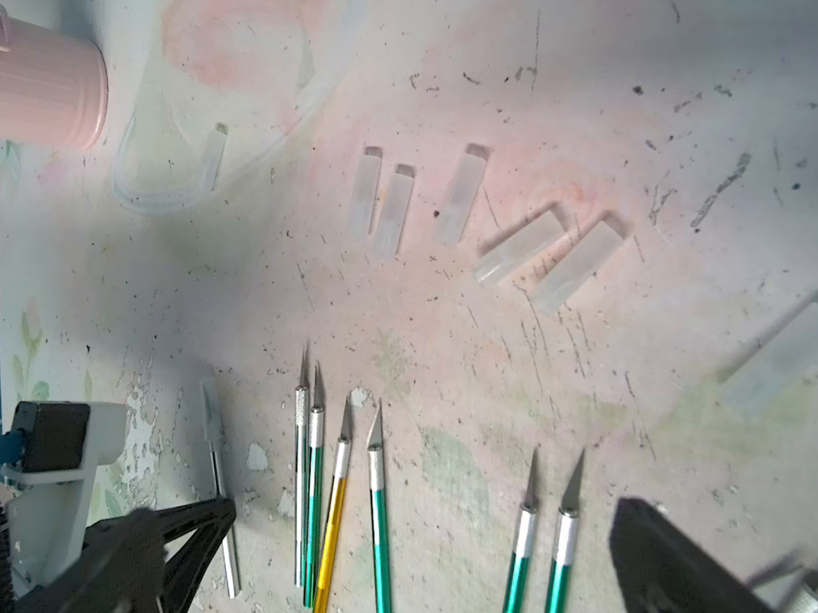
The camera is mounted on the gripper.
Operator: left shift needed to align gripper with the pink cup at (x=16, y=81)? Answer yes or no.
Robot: Yes.
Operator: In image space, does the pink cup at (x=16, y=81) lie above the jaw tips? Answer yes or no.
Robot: Yes.
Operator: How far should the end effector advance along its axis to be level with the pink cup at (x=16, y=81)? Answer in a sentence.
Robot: Measured along the approach axis, the fingertips are short of the pink cup at (x=16, y=81) by 0.304 m.
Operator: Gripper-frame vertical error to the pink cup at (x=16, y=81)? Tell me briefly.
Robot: Go 0.041 m up.
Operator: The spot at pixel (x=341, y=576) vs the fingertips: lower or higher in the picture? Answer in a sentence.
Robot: The spot at pixel (x=341, y=576) is lower in the picture.
